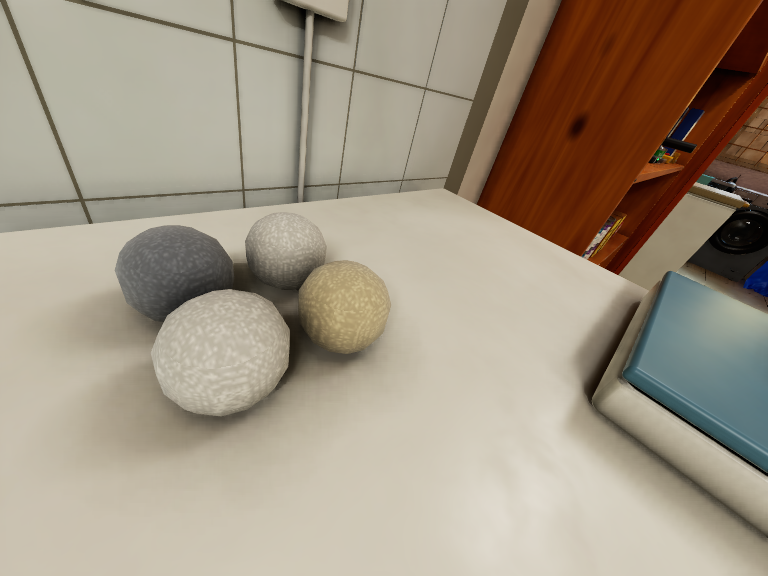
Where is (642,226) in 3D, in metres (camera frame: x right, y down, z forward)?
(1.614, -0.384, 1.840)

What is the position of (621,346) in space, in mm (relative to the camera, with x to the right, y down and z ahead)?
(209, 52, 260)

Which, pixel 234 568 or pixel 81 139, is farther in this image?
pixel 81 139

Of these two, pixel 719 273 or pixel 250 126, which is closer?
pixel 250 126

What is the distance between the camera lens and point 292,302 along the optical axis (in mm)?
232

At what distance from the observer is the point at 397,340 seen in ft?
0.734

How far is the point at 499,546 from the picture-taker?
134 millimetres

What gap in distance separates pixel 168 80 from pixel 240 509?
356mm

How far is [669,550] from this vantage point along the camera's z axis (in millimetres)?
148

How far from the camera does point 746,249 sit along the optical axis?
3094mm

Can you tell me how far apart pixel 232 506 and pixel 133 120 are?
1.109ft

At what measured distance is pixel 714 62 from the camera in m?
0.481

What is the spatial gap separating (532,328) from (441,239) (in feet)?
0.544

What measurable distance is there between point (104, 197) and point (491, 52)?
2.101 feet

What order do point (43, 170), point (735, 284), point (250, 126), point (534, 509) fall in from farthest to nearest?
point (735, 284) > point (250, 126) > point (43, 170) > point (534, 509)

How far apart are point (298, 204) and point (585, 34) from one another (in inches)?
26.53

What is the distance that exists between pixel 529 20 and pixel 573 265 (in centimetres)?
50.5

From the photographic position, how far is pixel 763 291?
310.3cm

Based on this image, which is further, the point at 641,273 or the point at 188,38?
the point at 641,273

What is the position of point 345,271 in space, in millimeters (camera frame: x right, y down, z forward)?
(-23, -10, 179)

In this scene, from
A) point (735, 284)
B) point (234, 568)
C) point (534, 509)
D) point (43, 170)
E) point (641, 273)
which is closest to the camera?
point (234, 568)

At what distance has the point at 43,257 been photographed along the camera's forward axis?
0.213 meters

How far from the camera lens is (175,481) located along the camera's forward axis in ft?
0.417
